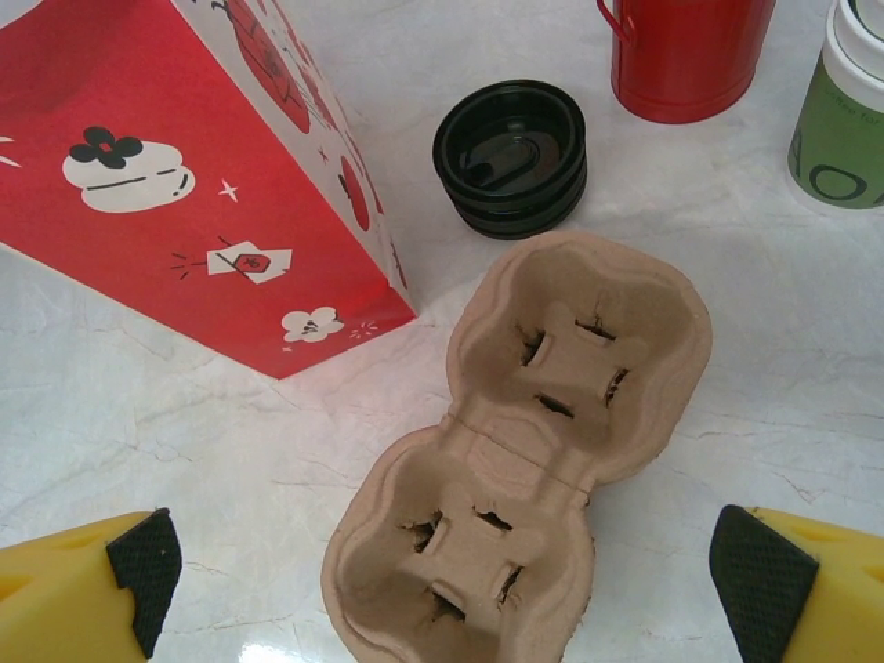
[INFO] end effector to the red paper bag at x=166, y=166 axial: 0.128 metres
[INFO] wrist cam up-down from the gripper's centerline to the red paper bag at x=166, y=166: up 0.041 metres
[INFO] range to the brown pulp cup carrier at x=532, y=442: 0.231 metres
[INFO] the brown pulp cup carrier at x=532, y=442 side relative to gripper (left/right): right
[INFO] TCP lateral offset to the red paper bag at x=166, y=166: left 0.097 metres
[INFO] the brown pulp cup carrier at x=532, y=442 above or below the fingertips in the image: above
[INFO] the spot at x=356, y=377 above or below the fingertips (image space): above
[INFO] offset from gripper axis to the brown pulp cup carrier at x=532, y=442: right 0.039 metres and down 0.071 metres
